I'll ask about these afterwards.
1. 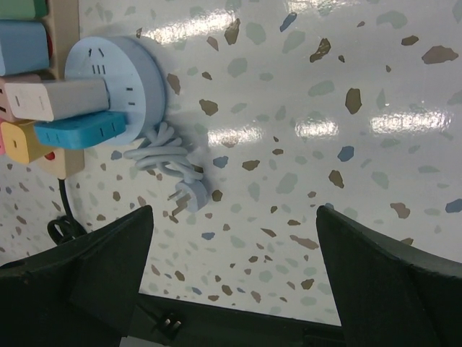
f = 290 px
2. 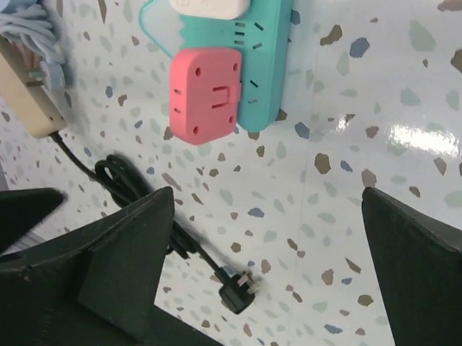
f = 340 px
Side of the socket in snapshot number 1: left.
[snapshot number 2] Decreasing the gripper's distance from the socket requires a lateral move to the left.
